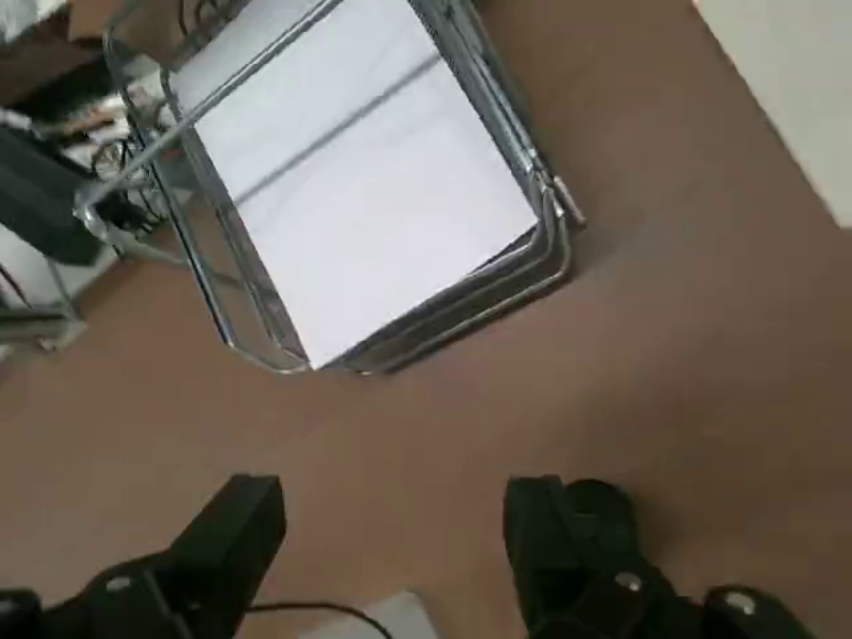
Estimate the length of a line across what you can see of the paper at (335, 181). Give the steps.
Real size: about 20.9 cm
Opposite edges: (249, 235), (467, 101)
Apparent size = sqrt((467 - 249)^2 + (235 - 101)^2) = 256 px
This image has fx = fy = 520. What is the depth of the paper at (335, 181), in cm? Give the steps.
Distance = focal length * real size / apparent size = 520 * 20.9 / 256 = 42.5 cm
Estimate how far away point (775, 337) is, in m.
0.445
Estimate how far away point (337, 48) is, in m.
0.401
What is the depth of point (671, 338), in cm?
47.4
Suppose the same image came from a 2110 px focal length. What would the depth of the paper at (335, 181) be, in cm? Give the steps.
Distance = focal length * real size / apparent size = 2110 * 20.9 / 256 = 172.3 cm
